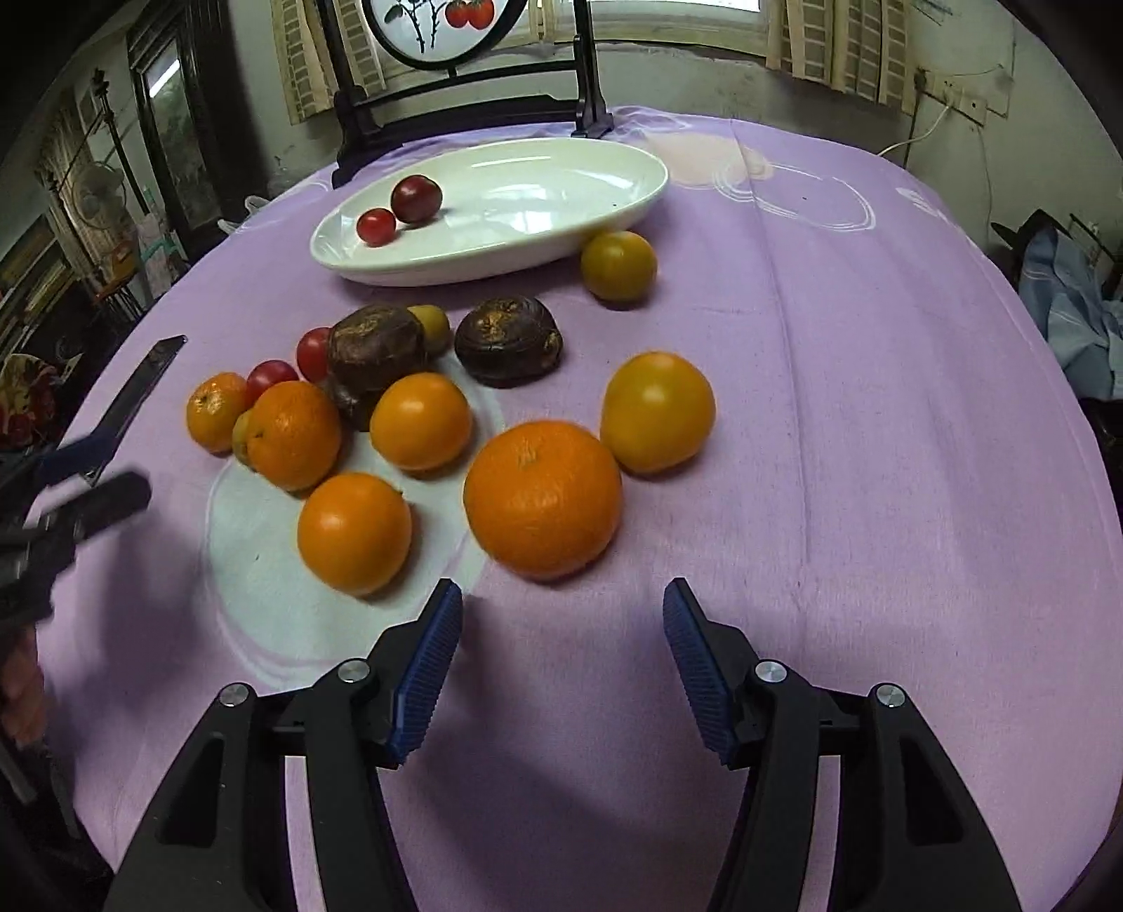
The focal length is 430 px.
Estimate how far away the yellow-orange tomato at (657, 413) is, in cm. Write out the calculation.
Physical size ≈ 3.7 cm
Edge pixels: (620, 368), (692, 456)
Size in the image = √((692 - 620)² + (456 - 368)²) = 114 px
Distance = focal length × physical size / size in the image = 430 × 3.7 / 114 = 14.0 cm
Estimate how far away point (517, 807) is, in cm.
9.4
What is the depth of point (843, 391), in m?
0.158
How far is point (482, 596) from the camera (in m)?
0.130
